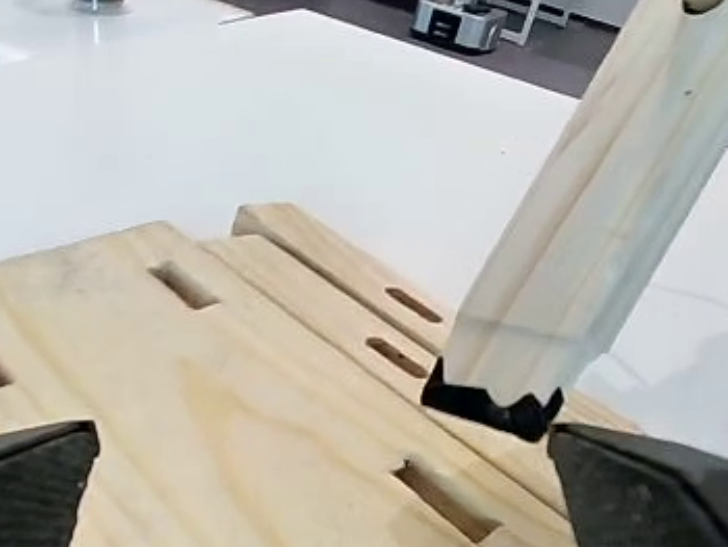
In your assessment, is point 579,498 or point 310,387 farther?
point 310,387

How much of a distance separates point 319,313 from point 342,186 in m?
0.185

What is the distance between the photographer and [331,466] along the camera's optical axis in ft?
0.623

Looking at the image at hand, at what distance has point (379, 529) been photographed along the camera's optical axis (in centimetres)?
17.3

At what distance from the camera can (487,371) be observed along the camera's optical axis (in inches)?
6.22

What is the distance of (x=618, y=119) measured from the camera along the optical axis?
155 millimetres

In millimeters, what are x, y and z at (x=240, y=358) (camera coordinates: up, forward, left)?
(-31, 226, 45)

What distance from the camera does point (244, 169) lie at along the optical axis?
43.0cm

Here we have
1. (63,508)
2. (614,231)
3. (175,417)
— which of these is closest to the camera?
(63,508)

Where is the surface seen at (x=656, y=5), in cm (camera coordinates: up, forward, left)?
(5.7, 15.9, -6.4)

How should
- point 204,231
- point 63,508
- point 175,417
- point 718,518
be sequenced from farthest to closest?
point 204,231, point 175,417, point 63,508, point 718,518

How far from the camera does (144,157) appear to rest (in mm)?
415

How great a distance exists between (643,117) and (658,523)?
0.350ft

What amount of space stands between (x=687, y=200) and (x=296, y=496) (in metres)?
0.125

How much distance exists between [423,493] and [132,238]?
0.172 meters

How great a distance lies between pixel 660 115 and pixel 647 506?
105mm

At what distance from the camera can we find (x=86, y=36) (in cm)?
60.1

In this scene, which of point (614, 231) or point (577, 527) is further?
point (614, 231)

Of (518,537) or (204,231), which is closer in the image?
(518,537)

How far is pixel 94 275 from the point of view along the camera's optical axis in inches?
9.80

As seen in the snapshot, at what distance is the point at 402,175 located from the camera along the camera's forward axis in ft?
1.552

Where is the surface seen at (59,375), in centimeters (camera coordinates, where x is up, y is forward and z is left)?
(-3.3, 19.7, 10.0)

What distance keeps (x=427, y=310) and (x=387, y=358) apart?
0.054 m
